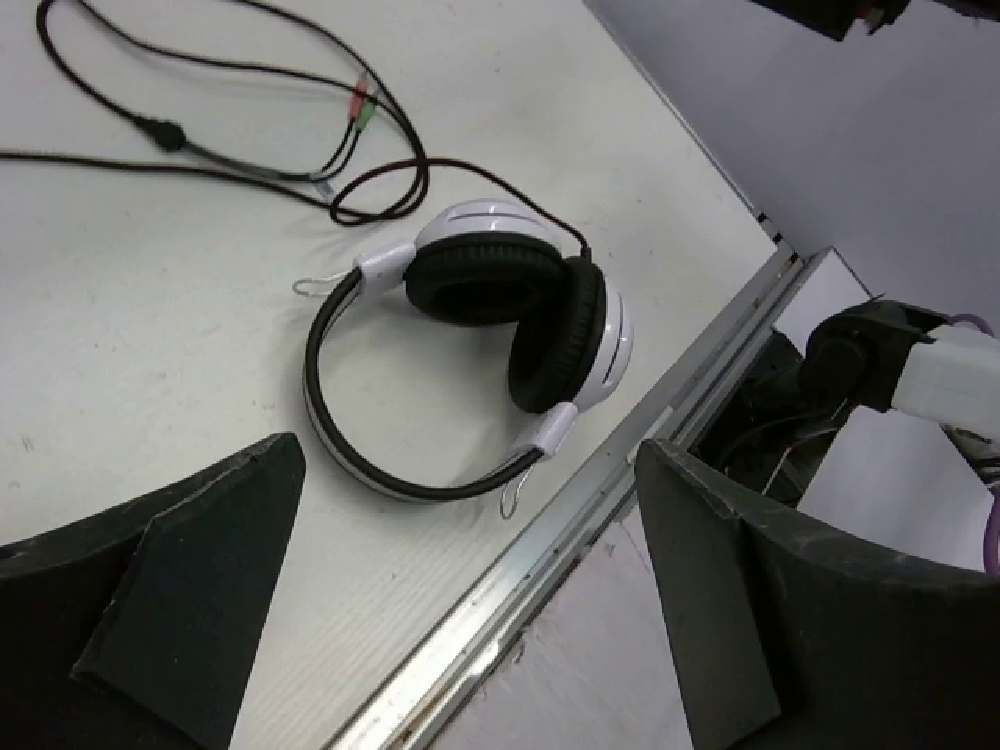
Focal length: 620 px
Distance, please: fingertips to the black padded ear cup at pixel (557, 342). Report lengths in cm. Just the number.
21.8
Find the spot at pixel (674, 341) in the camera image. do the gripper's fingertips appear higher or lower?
lower
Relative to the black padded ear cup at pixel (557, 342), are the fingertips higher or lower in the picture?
lower
